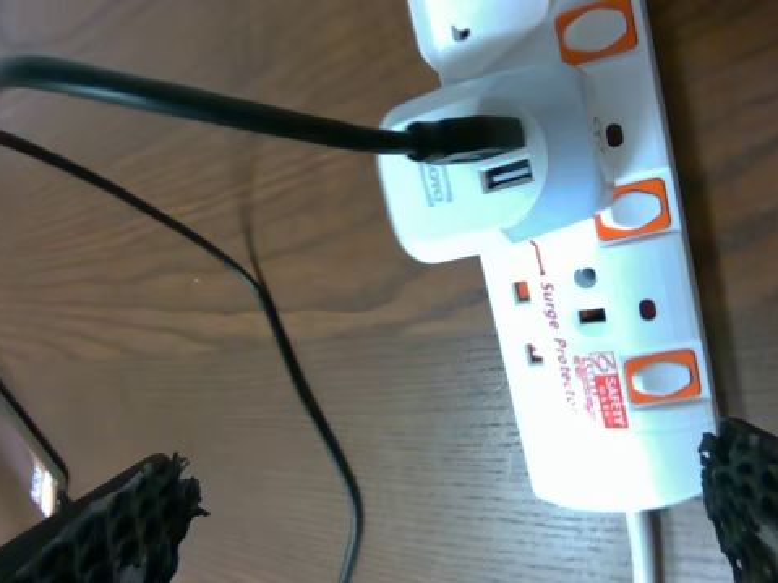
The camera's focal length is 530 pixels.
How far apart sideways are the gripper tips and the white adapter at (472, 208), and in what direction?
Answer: right 0.013 meters
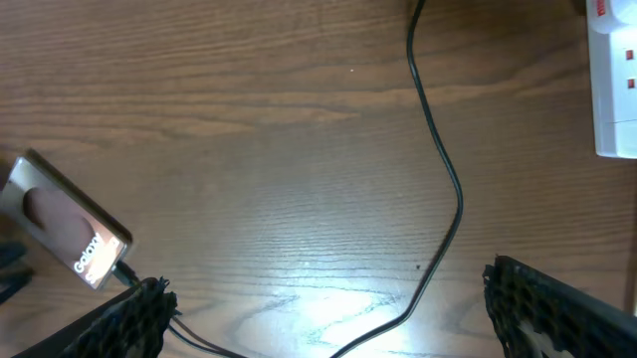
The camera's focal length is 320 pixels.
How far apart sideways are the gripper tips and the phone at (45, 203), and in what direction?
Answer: left 0.307 meters
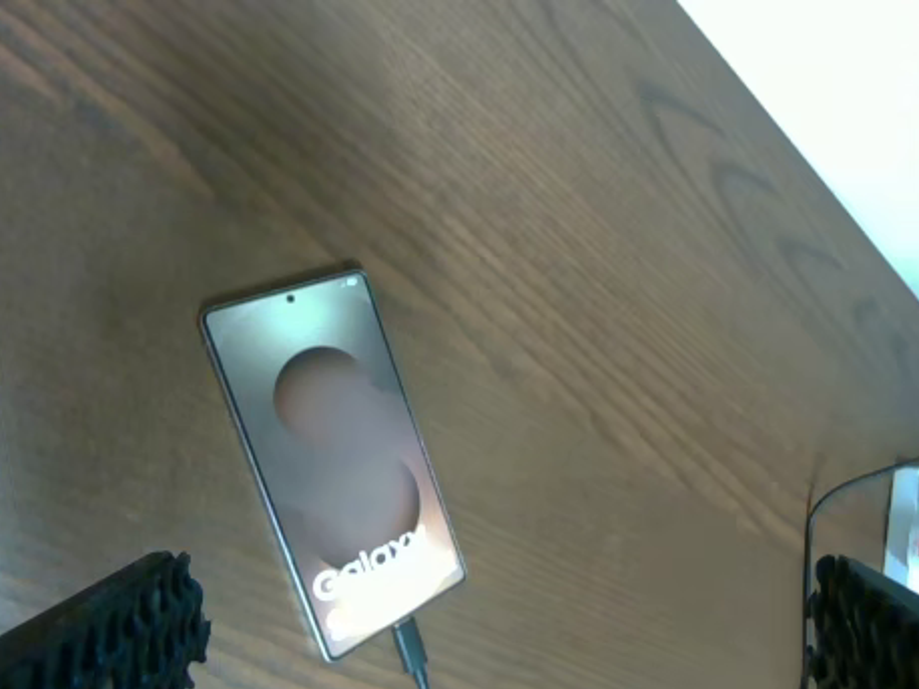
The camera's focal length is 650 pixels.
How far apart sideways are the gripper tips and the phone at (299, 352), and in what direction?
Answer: left 0.095 meters
